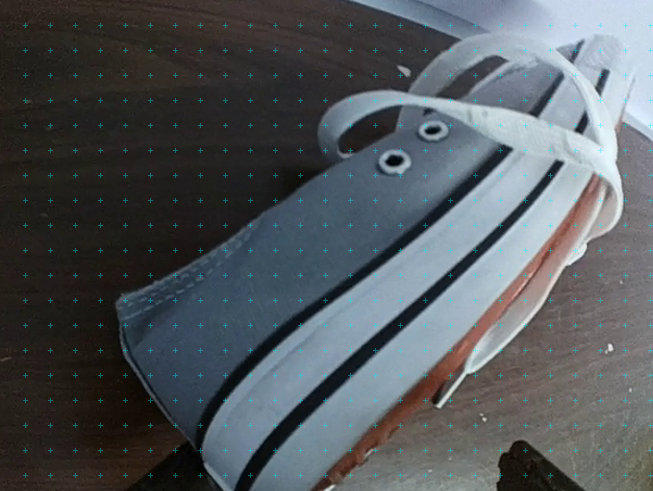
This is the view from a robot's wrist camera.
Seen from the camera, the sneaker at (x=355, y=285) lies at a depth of 7.2cm.
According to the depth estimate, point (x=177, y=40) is 12.0cm from the camera.
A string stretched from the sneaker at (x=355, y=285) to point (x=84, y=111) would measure 10.2cm.
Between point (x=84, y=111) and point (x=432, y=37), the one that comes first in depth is point (x=84, y=111).
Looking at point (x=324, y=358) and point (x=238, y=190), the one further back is point (x=238, y=190).
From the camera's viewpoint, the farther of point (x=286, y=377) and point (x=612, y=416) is point (x=612, y=416).
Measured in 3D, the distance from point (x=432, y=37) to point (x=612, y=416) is 26.2cm.
